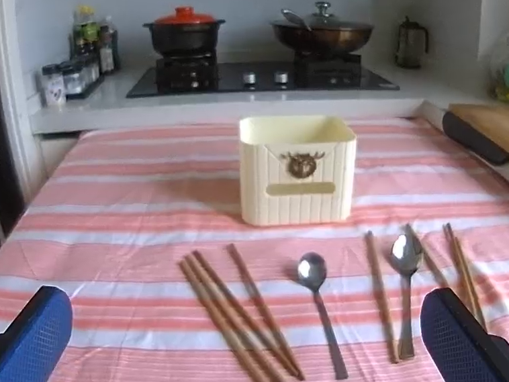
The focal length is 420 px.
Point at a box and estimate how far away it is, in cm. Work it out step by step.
Location: (299, 162)
Edge pixels: (240, 171), (353, 170)
Size in pixels = sqrt((353 - 240)^2 + (171 - 170)^2) = 113 px
Physical size: about 15.7 cm
Distance from the camera = focal length * physical size / size in pixels = 420 * 15.7 / 113 = 58.4 cm
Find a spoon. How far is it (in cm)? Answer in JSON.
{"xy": [309, 268], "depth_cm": 47.7}
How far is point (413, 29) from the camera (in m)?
1.366
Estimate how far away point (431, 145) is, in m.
0.868
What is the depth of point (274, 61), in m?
1.463
